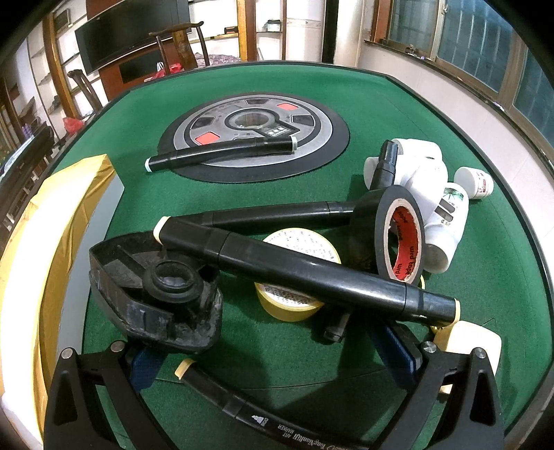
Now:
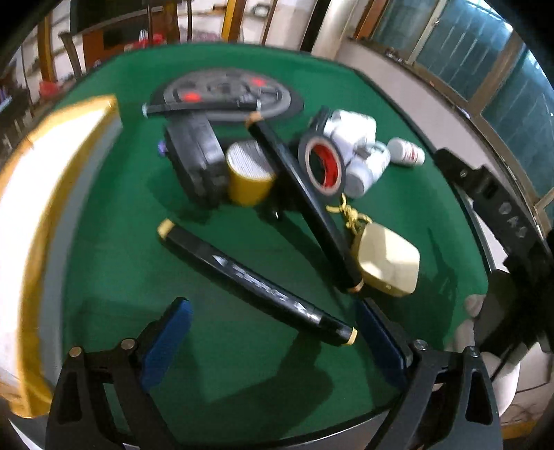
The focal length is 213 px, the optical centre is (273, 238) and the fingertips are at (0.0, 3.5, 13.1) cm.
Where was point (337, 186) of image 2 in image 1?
[416, 268]
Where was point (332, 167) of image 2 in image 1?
[409, 236]
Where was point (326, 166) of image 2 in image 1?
[400, 232]
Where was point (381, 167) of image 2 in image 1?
[463, 222]
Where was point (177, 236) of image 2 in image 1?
[196, 384]
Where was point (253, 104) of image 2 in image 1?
[285, 138]
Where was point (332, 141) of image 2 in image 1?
[412, 200]
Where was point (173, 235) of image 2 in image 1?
[189, 380]
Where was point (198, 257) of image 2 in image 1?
[228, 413]
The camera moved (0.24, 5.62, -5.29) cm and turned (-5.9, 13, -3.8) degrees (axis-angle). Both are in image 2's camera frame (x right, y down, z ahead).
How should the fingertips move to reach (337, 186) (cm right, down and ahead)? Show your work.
Match in image 1: (416, 268)
Lens distortion: too large to triangulate
Depth by eye ≈ 16.5 cm
Right of the camera ≈ 5.2 cm
Down from the camera ≈ -4.3 cm
From the fingertips = (right, down, depth) - fingertips = (5.2, -4.3, 16.5) - (0.0, 3.5, 13.1) = (5.2, -7.8, 3.4) cm
Between the fingers? no
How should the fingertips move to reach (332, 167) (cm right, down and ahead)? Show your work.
Match in image 1: (409, 236)
Lens distortion: too large to triangulate
Depth by eye ≈ 16.9 cm
Right of the camera ≈ 5.0 cm
Down from the camera ≈ -6.0 cm
From the fingertips = (right, down, depth) - fingertips = (5.0, -6.0, 16.9) - (0.0, 3.5, 13.1) = (5.0, -9.5, 3.8) cm
Between the fingers? no
